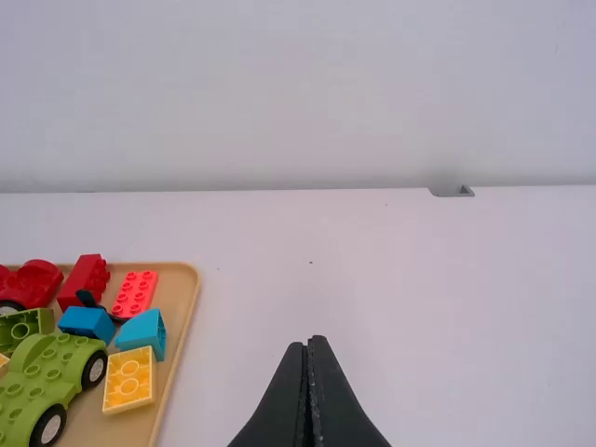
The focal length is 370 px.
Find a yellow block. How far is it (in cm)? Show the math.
Pixel: (128, 380)
Opposite edges: (105, 379), (154, 381)
Size in pixels = √((154 − 105)² + (381 − 379)²) = 49 px
Physical size ≈ 3.7 cm
Depth = focal length × physical size / size in pixels = 370 × 3.7 / 49 = 27.9 cm
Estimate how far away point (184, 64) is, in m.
0.488
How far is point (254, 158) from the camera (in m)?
0.566
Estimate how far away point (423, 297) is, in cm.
37.3
